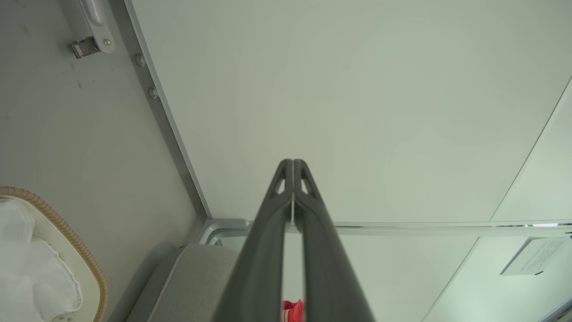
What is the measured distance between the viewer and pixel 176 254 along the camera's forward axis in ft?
2.243

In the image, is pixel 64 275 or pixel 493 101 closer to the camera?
pixel 64 275

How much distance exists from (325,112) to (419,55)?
0.262m

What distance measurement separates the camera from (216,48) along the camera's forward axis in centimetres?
55.8

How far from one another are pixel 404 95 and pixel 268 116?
14.63 inches

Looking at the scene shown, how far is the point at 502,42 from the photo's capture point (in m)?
0.466

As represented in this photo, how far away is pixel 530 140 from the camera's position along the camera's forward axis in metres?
0.580

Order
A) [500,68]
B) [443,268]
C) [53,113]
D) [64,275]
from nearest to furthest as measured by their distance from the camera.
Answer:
[64,275], [53,113], [500,68], [443,268]

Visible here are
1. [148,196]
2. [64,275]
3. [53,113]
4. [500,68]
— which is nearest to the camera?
[64,275]

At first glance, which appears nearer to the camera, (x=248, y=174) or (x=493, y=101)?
(x=493, y=101)

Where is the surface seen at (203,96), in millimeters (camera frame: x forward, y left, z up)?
(631, 240, 168)

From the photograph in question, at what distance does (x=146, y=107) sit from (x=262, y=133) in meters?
0.373

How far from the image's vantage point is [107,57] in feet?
1.762

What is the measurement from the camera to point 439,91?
0.545 m

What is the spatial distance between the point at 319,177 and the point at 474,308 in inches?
46.62

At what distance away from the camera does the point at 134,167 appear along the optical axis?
0.622m

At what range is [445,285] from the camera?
1.007 m

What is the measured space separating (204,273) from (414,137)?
0.717m

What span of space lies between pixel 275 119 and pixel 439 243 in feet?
2.676

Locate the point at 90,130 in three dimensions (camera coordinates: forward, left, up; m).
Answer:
(0.495, 0.459, 0.055)

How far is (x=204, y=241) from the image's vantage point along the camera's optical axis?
0.893 m

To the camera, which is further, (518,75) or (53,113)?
(518,75)

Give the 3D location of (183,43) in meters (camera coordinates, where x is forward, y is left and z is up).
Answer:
(0.556, 0.266, 0.288)
